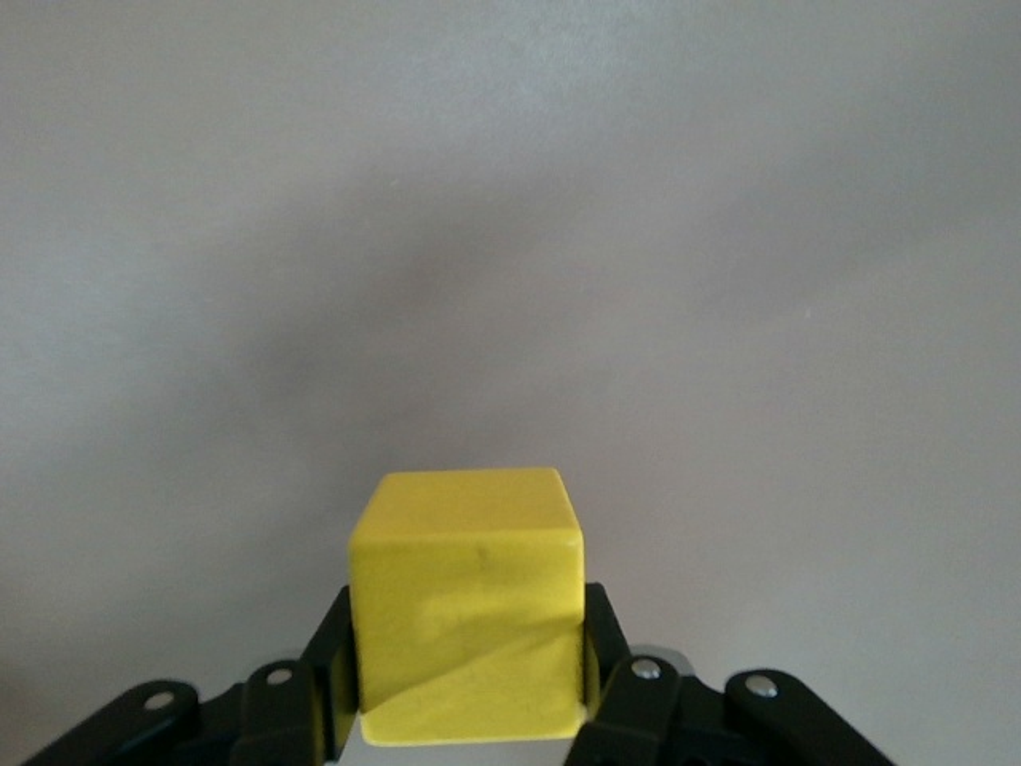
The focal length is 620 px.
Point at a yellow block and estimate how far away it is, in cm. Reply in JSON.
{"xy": [466, 557], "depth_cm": 13.7}
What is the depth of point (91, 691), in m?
0.41
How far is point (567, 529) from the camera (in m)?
0.14
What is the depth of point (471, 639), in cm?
13.9
